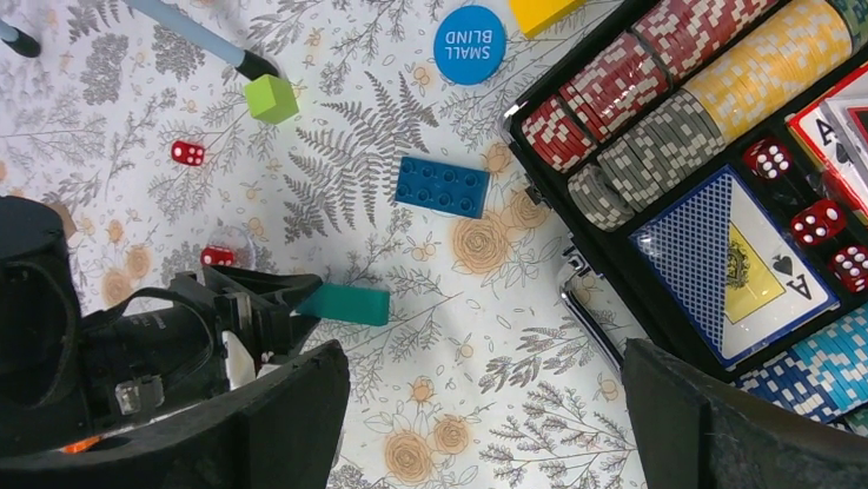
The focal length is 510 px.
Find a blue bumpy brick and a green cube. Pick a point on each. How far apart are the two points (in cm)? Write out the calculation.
Blue bumpy brick: at (439, 187), depth ≈ 34.5 cm
Green cube: at (269, 94), depth ≈ 36.6 cm
Gap across the image ≈ 14.5 cm
Depth gap = 36.6 − 34.5 = 2.1 cm
Total distance = √(gap across the image² + depth gap²) = √(14.5² + 2.1²) = 14.7 cm
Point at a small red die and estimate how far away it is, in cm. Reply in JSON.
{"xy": [855, 265], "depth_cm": 25.6}
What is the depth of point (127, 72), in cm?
44.5
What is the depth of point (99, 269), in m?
0.48
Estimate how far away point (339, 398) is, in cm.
14.1
